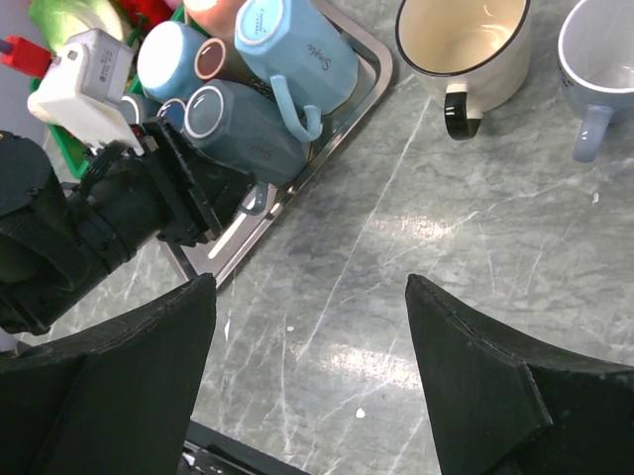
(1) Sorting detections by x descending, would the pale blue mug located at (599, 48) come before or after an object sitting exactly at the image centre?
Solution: before
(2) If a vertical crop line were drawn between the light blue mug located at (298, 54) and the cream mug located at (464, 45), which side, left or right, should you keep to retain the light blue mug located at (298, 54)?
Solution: left
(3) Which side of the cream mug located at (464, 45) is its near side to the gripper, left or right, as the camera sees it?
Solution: left
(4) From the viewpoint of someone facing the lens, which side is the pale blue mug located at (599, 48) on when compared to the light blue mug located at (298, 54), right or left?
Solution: left
